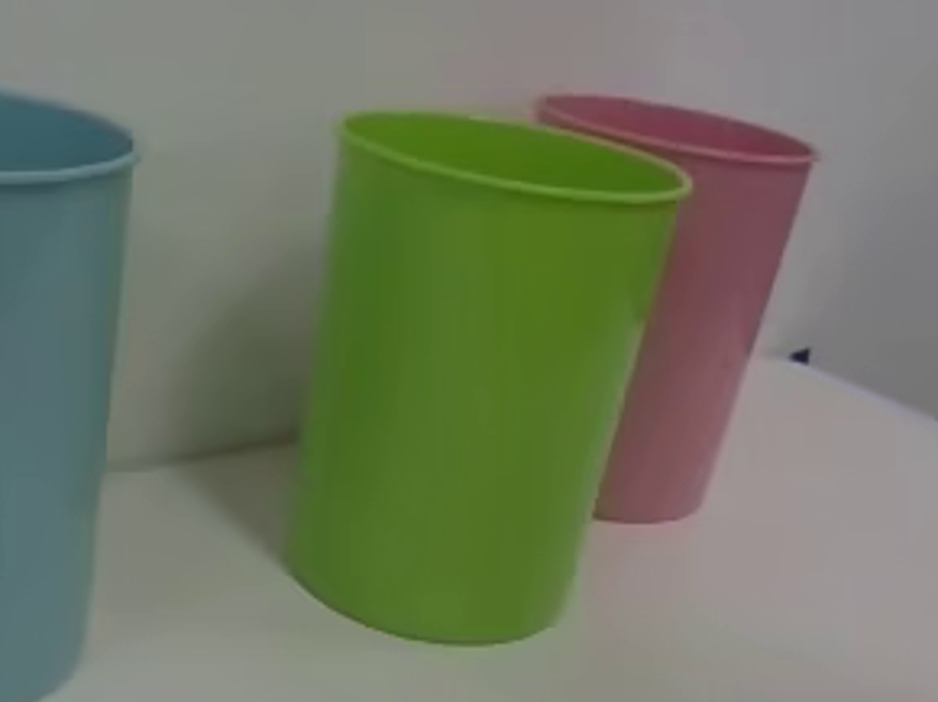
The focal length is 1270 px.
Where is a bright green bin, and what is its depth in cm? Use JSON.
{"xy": [477, 338], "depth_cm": 54.3}
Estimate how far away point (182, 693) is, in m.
0.543
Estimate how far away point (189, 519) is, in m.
0.687
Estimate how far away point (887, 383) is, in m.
1.156
